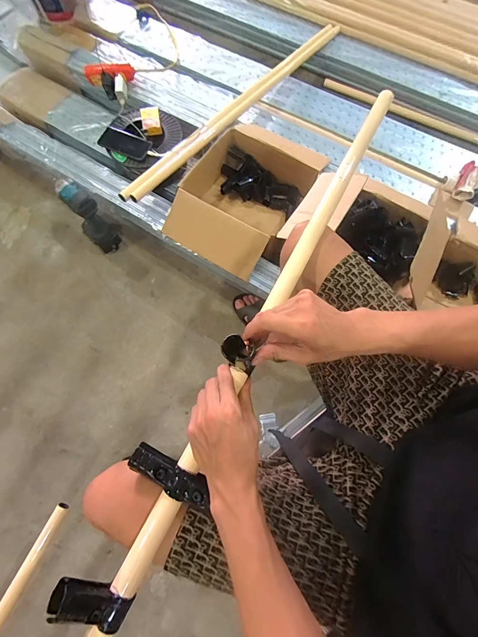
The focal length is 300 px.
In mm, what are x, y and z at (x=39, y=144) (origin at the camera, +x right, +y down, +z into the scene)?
(-642, -559, 975)

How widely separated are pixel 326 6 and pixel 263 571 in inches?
70.83

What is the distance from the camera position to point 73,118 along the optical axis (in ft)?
3.53

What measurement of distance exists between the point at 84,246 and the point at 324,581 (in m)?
1.07

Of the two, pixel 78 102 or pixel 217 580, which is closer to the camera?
pixel 217 580

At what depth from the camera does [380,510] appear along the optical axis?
34.4 cm

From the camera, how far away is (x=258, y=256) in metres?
0.81

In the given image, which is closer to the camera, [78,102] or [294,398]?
[294,398]

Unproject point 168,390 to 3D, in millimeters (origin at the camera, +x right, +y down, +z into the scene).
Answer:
(-212, 216, 905)

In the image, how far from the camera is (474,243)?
2.652ft

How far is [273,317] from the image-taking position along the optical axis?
32.6 centimetres

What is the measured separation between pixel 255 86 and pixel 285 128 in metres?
0.20

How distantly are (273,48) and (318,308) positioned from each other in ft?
4.93

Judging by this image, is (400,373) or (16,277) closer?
(400,373)

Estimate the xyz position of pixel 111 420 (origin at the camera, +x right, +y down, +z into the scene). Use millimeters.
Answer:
(-368, 294, 870)

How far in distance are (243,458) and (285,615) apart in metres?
0.13

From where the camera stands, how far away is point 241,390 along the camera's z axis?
0.39m

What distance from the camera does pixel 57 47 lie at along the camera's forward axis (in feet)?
3.54

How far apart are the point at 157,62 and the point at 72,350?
3.781ft

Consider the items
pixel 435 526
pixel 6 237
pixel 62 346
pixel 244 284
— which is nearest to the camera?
pixel 435 526

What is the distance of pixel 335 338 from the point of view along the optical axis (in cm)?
33.8

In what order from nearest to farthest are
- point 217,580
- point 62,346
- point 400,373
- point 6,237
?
1. point 217,580
2. point 400,373
3. point 62,346
4. point 6,237

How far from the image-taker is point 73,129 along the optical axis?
3.540ft
